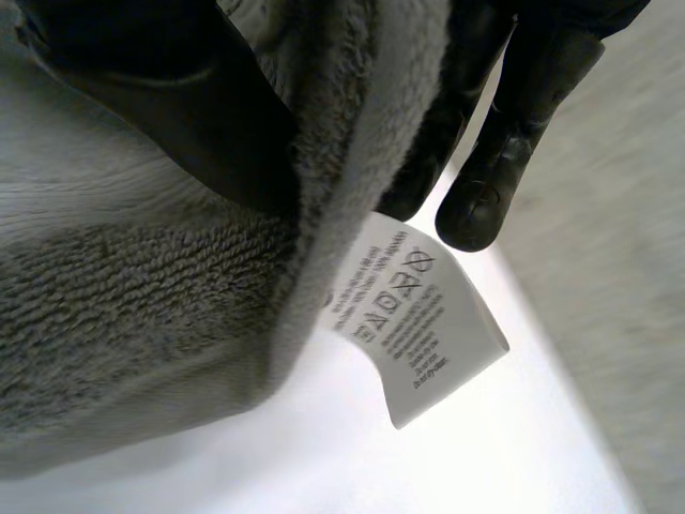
* **depth to the spot at (667, 470):** 51 centimeters
* **the spot at (667, 470)–the spot at (595, 73) distance:** 49 centimeters
* **distance from camera to the spot at (664, 316):** 49 centimeters
* **depth reading for the spot at (650, 71):** 47 centimeters
* **the spot at (595, 73) vs the spot at (524, 469) nearer:** The spot at (524, 469)
* **depth at the spot at (552, 358):** 58 centimeters
* **the spot at (620, 404) depth from viewpoint:** 53 centimeters
